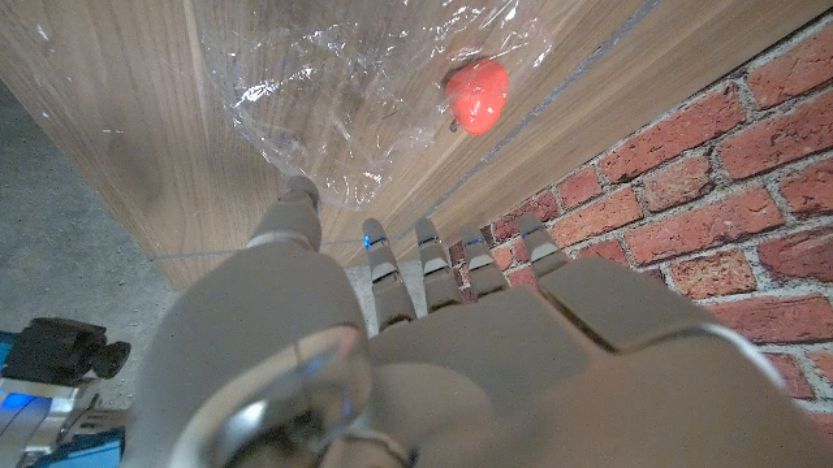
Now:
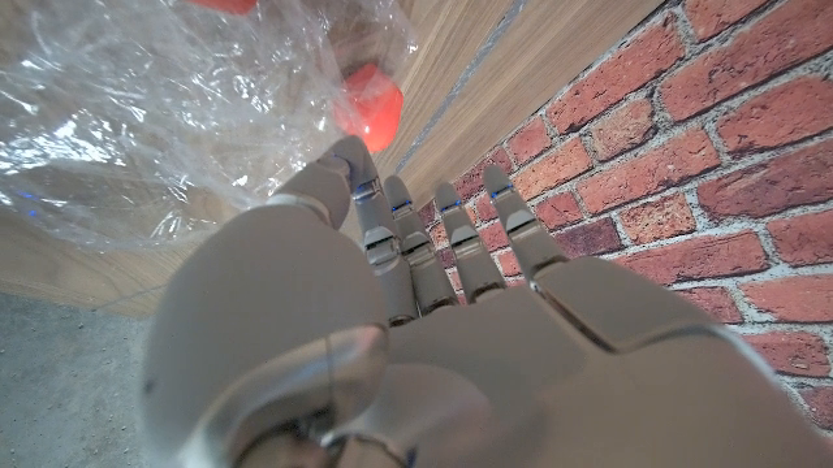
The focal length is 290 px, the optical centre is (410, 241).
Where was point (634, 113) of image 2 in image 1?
[690, 169]
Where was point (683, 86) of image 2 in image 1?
[744, 147]
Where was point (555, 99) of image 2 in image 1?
[609, 151]
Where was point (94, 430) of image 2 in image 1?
[104, 389]
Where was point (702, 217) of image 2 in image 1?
[763, 277]
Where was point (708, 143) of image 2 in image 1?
[770, 202]
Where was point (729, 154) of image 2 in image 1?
[794, 214]
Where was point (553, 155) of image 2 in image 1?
[602, 202]
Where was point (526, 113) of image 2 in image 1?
[578, 162]
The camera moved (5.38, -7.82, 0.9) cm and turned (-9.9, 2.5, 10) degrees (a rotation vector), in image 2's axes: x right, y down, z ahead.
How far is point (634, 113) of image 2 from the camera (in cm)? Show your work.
Same point in image 1: (690, 169)
Lens distortion: small, but non-square pixels can throw off triangulation
Depth by eye ≈ 42.2 cm
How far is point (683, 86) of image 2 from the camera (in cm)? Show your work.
Same point in image 1: (744, 147)
Lens distortion: small, but non-square pixels can throw off triangulation
Depth by eye ≈ 37.4 cm
